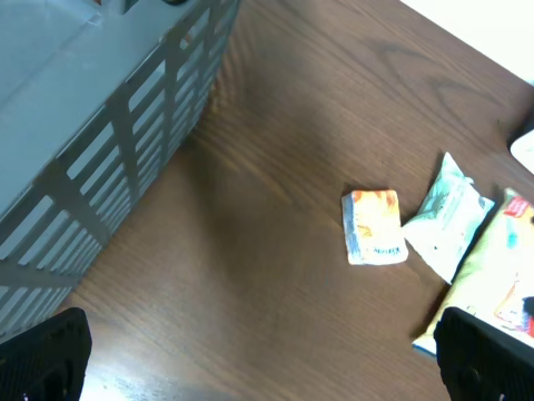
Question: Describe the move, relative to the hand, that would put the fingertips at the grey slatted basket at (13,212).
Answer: left: 79 millimetres, up: 18 millimetres and forward: 32 millimetres

